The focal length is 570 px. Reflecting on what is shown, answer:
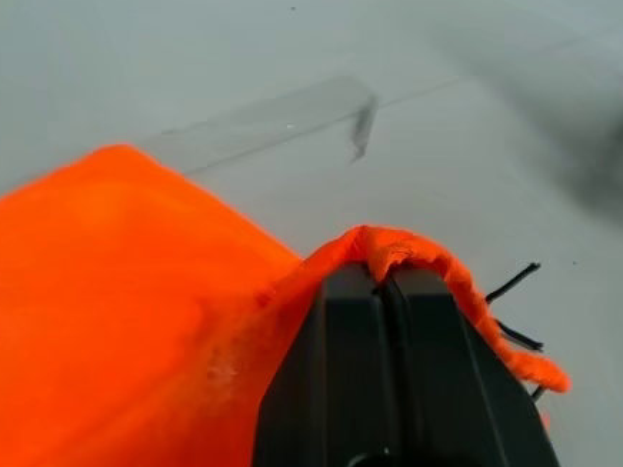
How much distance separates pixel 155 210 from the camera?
20.2 cm

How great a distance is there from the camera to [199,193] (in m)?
0.21

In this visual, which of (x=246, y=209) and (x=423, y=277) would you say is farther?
(x=246, y=209)

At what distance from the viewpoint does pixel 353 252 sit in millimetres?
105

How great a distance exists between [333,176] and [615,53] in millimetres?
262

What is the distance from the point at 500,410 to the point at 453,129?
24.1 centimetres

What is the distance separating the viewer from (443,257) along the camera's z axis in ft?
0.32

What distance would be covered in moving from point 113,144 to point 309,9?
17.4cm

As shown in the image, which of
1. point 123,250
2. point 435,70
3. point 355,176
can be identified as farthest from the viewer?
point 435,70

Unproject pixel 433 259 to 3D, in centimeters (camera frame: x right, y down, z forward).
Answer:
(2.1, 0.4, 9.6)

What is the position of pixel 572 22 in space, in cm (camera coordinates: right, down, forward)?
(19.0, -15.5, 40.8)

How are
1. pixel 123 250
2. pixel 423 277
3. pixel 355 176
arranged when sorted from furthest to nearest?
1. pixel 355 176
2. pixel 123 250
3. pixel 423 277

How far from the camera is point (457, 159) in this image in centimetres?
27.0

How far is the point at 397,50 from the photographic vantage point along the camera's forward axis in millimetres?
332

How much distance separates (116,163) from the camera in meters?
0.22

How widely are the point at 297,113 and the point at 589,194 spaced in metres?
0.14

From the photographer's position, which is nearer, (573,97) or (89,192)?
(89,192)

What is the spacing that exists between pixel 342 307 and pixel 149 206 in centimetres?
14.6

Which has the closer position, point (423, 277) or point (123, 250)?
point (423, 277)

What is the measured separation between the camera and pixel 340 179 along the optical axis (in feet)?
0.81

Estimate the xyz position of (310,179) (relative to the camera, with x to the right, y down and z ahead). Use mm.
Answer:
(0, -23, 242)

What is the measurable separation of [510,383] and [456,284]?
0.04 metres

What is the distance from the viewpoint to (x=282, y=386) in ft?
0.22
